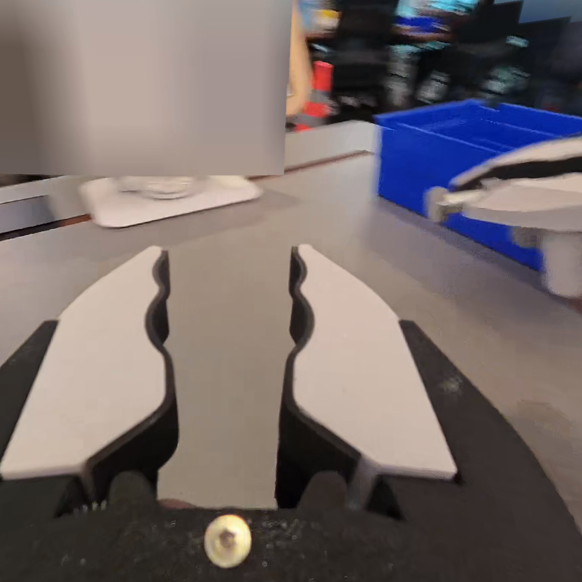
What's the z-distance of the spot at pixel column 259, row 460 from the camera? approximately 231 mm
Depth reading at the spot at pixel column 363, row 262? approximately 416 mm
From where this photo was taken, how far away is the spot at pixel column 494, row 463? approximately 69 mm
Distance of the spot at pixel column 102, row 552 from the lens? approximately 46 mm
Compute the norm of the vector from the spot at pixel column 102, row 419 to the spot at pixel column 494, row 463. approximately 67 mm
